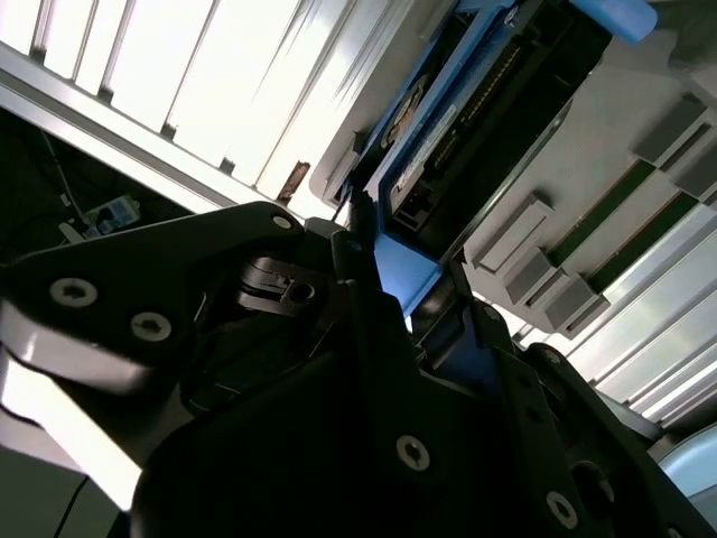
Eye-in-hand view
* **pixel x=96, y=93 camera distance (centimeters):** 26
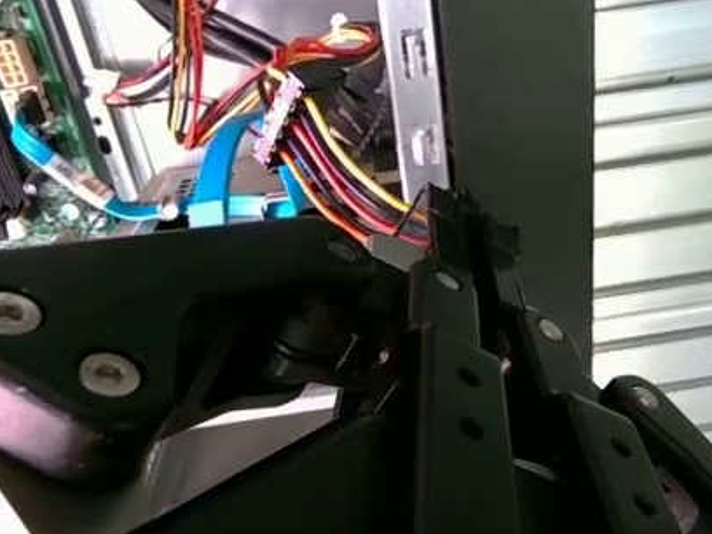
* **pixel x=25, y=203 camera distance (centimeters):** 34
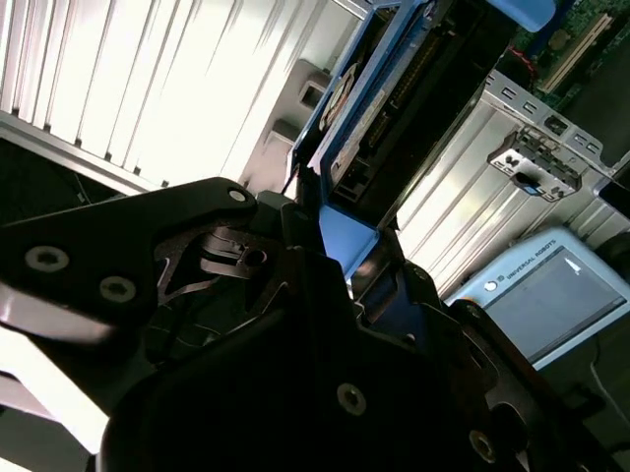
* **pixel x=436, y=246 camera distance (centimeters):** 57
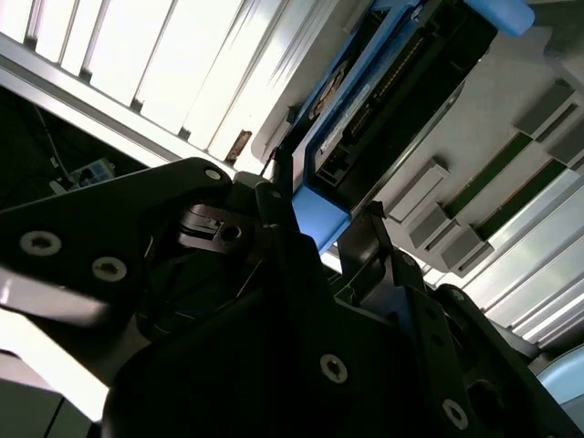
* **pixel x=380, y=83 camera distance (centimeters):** 12
